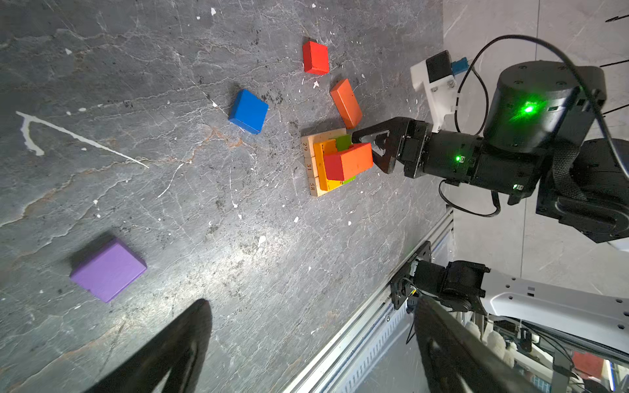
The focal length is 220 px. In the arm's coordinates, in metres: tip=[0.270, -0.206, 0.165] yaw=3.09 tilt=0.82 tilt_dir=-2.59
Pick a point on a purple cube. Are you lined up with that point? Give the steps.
Purple cube: pixel (105, 274)
Going straight down, the gripper lands at: (203, 239)
Offset right in the image ≈ -0.068 m
Offset up in the image ≈ -0.009 m
Image right, in the arm's axes = (cos(yaw), sin(yaw)) = (cos(3.09), sin(3.09)) = (-0.999, 0.052)
Image up, in the arm's axes = (-sin(yaw), cos(yaw)) = (-0.052, -0.999)
Move = offset right * image right + offset up * image up = -0.068 * (-0.999, 0.052) + (-0.009) * (-0.052, -0.999) = (0.068, 0.005) m
New position = tip + move = (0.270, -0.206) + (0.068, 0.005) = (0.338, -0.201) m
Length of the move = sqrt(0.068^2 + 0.005^2) = 0.068 m
Lined up (within 0.02 m)? 0.068 >= 0.02, so no
